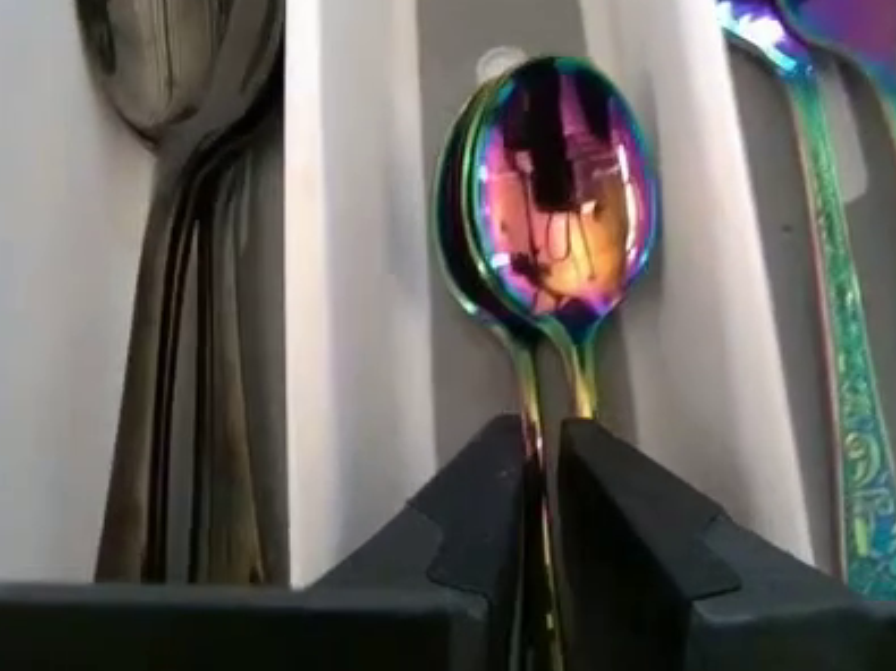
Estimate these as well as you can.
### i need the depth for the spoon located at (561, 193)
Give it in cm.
11.2 cm

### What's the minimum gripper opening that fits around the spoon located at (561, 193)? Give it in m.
0.028 m

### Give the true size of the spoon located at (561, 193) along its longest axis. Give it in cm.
4.6 cm

